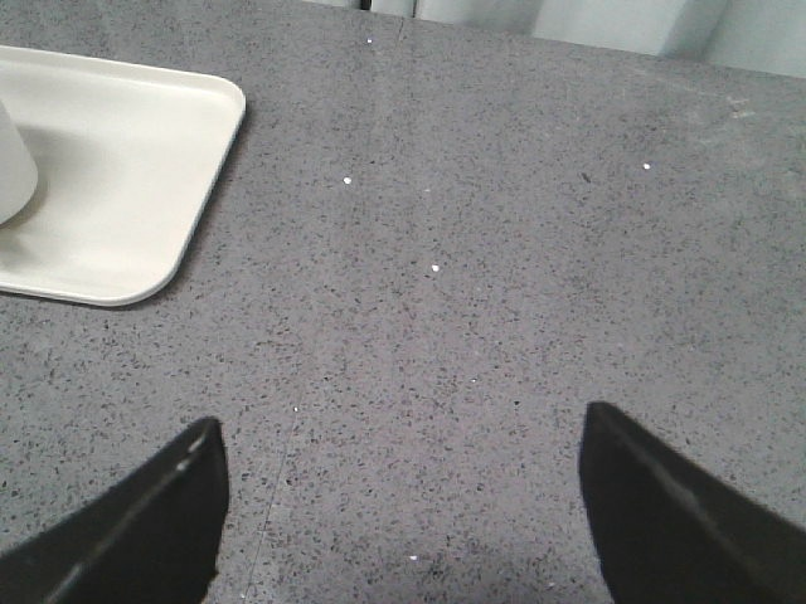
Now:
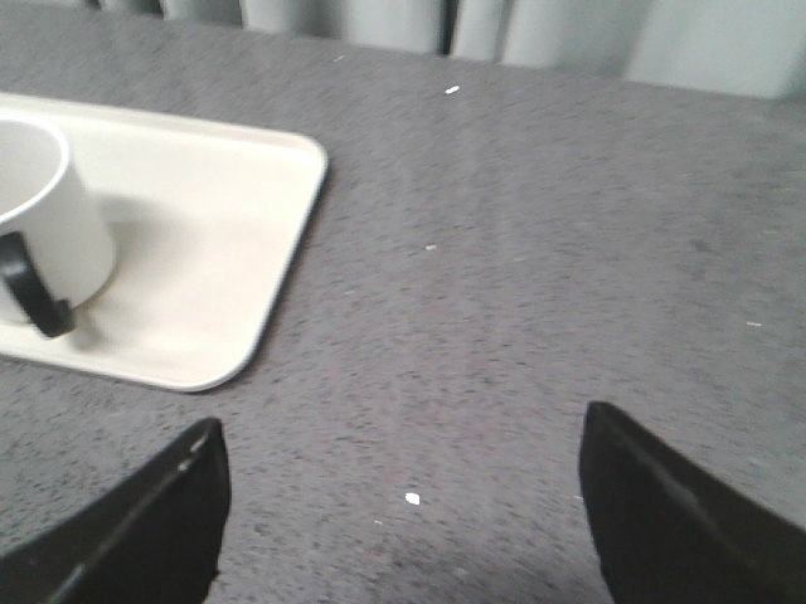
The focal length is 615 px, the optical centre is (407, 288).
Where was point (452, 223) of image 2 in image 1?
[367, 159]
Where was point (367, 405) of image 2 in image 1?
[286, 315]
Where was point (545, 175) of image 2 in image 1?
[454, 118]
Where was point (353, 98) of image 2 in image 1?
[272, 46]
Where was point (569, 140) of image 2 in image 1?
[476, 88]
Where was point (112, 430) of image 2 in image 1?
[39, 341]
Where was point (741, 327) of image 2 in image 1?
[618, 244]
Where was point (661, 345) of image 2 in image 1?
[550, 260]
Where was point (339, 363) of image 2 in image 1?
[260, 279]
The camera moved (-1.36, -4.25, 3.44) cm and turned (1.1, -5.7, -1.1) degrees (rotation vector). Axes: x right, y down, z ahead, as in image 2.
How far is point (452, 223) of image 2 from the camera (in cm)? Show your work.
Same point in image 1: (367, 159)
Lens distortion: small
Corrected for the turn = (367, 159) rotated by (-1.1, 5.7, 1.1) degrees = (431, 171)
Disparity in y = 171 − 223 = -52 px
Pixels from centre = 171 − 288 = -117 px
Depth = (focal length × move down − pixels from centre × move ahead) / disparity = (615 × (-4.25) − (-117) × 3.44) / (-52) = (-2613.75 − (-402.48)) / (-52) = -2211.27 / (-52) = 42.5 cm
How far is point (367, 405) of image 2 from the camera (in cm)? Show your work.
Same point in image 1: (286, 315)
Lens distortion: small
Corrected for the turn = (286, 315) rotated by (-1.1, 5.7, 1.1) degrees = (348, 325)
Disparity in y = 325 − 405 = -80 px
Pixels from centre = 325 − 288 = 37 px
Depth = (focal length × move down − pixels from centre × move ahead) / disparity = (615 × (-4.25) − 37 × 3.44) / (-80) = (-2613.75 − 127.28) / (-80) = -2741.03 / (-80) = 34.3 cm
